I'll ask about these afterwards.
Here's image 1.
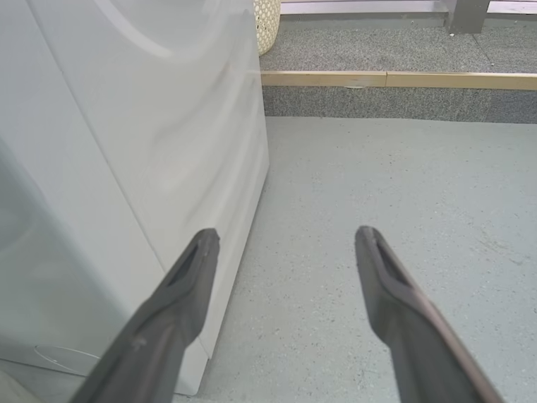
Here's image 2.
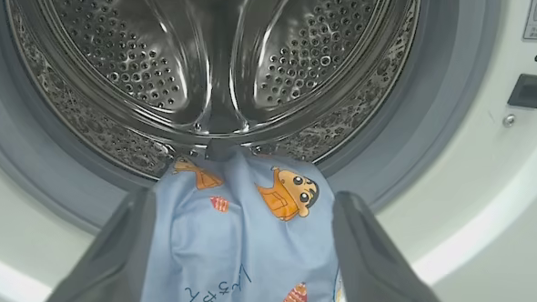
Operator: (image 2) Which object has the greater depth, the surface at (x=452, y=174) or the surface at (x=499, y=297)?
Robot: the surface at (x=499, y=297)
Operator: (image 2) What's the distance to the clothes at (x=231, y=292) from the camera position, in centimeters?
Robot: 33.1 centimetres
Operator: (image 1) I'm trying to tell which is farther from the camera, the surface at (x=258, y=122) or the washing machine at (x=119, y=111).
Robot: the surface at (x=258, y=122)
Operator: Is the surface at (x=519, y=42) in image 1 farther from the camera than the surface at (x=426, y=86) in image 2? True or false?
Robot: true
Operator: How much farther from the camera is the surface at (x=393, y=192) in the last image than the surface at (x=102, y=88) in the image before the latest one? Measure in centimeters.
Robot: 11.7 centimetres
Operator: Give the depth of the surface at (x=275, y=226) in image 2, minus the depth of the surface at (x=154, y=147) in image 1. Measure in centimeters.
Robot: 5.2 centimetres
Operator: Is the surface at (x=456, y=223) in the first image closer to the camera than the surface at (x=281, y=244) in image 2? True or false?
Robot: false
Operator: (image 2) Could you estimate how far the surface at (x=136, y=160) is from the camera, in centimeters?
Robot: 41.2 centimetres
